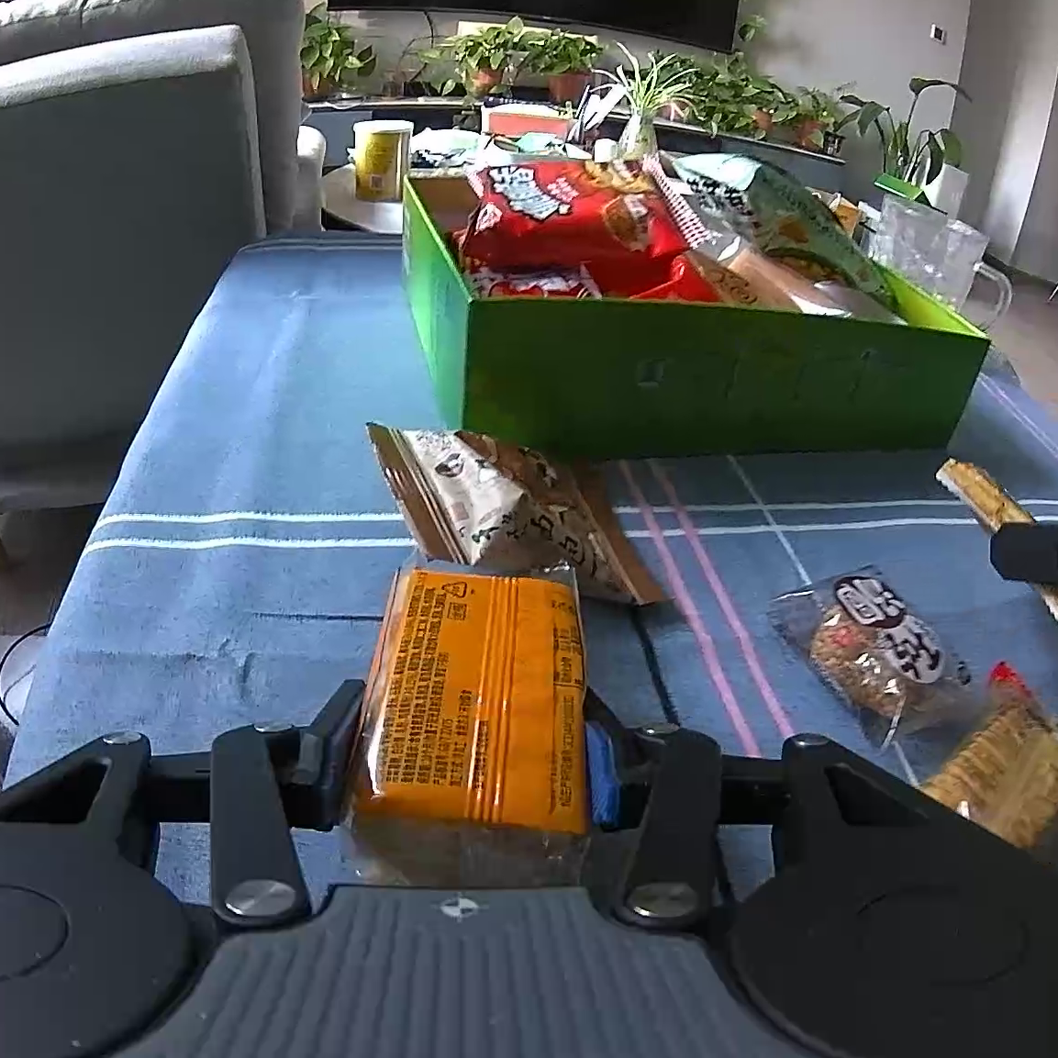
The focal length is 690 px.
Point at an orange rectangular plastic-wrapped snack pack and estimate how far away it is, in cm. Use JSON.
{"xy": [481, 695], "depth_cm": 12.6}
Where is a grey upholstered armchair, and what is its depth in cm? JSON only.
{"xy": [2, 227], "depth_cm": 44.4}
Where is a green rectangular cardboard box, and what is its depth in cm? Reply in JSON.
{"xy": [699, 383], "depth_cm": 25.6}
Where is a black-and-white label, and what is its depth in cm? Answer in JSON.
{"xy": [918, 652], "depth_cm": 16.8}
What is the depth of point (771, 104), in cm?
212.6
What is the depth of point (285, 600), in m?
0.206
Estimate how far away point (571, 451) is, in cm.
26.8
